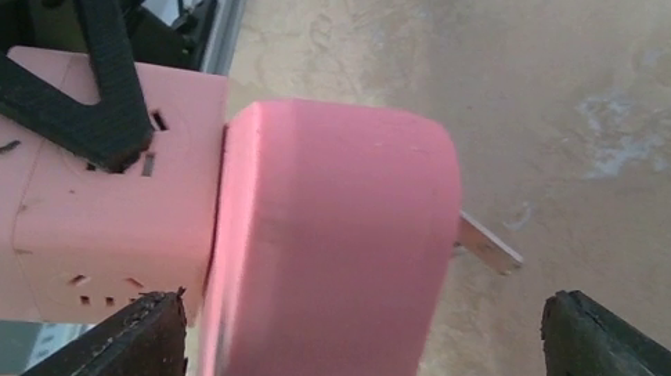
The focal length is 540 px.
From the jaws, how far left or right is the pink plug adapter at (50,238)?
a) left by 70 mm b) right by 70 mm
a

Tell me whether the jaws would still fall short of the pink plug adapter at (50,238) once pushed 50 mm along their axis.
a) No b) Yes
a

